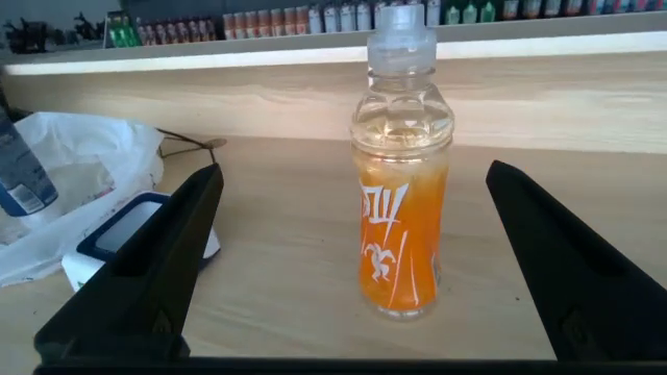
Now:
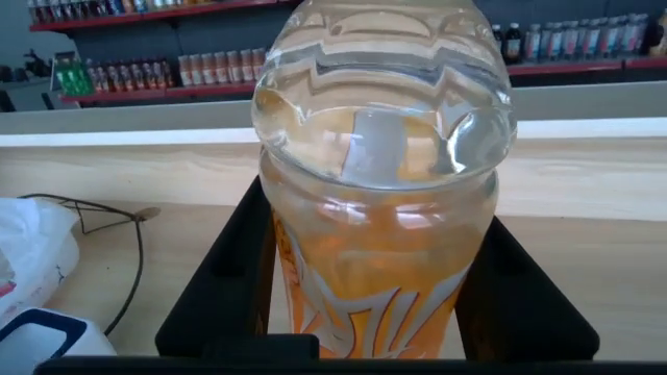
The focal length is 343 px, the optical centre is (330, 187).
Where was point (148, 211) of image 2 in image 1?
[215, 142]
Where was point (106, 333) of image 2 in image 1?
hidden
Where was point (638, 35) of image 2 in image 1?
out of view
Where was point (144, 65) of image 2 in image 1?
[190, 23]
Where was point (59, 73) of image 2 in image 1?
[112, 31]
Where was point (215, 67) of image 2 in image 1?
[258, 25]
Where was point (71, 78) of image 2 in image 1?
[122, 36]
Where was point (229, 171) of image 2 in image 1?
[292, 103]
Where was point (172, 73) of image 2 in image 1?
[216, 31]
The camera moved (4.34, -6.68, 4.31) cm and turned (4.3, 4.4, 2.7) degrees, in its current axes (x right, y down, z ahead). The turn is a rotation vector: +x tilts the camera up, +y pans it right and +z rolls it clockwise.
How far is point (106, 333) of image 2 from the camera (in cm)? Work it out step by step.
Same point in image 1: hidden, so can't triangulate
Depth by eye ~ 34.2 cm
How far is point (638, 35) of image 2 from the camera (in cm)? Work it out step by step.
Same point in image 1: out of view, so can't triangulate
Depth by eye ~ 132.7 cm
